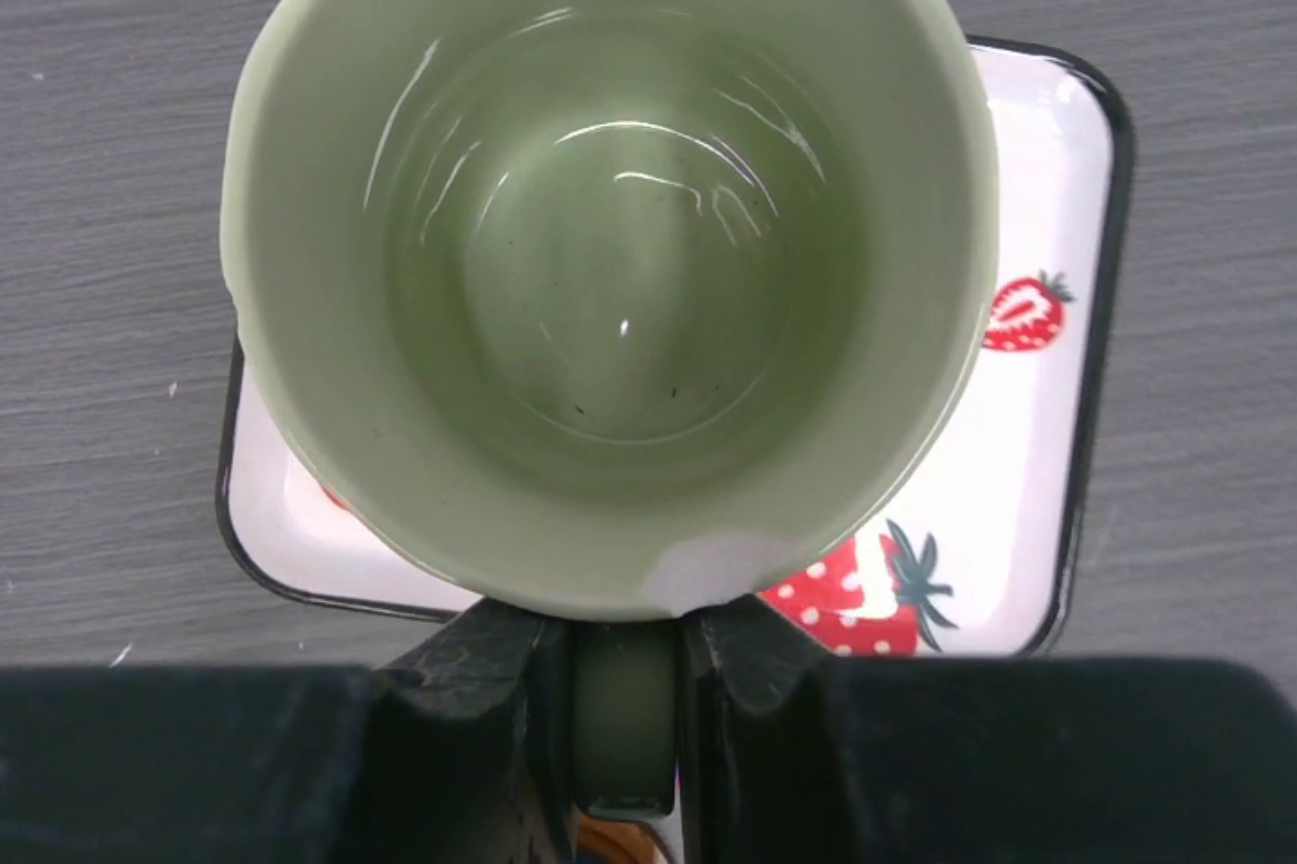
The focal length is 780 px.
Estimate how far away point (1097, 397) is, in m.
0.325
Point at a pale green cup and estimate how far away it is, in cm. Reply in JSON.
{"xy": [612, 217], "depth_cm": 13.1}
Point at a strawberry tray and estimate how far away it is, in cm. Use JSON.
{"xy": [947, 578], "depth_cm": 33.2}
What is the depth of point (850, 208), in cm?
10.9
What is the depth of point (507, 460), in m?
0.117
